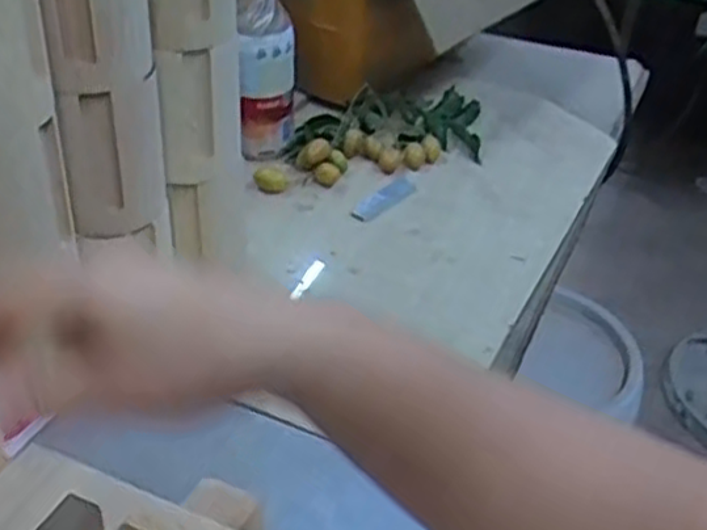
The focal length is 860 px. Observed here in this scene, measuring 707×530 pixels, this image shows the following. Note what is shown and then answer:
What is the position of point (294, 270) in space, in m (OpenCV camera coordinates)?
(-0.047, 0.005, 0.688)

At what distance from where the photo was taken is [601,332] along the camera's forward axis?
3.712 feet

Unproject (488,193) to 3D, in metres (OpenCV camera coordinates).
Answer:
(0.126, -0.067, 0.803)

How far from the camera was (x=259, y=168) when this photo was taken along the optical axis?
797 millimetres

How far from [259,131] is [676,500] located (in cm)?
58.5

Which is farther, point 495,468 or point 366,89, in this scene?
point 366,89

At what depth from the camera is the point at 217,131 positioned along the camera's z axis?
0.601m

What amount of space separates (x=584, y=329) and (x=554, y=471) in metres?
0.856

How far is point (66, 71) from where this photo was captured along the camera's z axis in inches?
19.00

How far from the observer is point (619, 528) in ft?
0.985

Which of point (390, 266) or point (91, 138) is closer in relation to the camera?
point (91, 138)

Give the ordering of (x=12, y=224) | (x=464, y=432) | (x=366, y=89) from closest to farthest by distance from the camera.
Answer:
1. (x=464, y=432)
2. (x=12, y=224)
3. (x=366, y=89)

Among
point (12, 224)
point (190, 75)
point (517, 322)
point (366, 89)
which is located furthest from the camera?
point (366, 89)

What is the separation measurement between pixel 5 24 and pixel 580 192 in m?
0.521

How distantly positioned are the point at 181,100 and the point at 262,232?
0.169 metres

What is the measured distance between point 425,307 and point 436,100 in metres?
0.296

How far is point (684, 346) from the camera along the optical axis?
1.686 m

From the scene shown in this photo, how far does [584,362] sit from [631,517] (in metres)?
0.832

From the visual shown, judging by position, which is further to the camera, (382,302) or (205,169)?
(382,302)

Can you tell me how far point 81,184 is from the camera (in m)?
0.517

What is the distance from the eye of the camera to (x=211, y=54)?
56.5cm

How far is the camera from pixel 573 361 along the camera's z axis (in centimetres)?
111.1

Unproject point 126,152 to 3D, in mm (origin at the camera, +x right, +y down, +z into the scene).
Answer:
(-141, -70, 531)
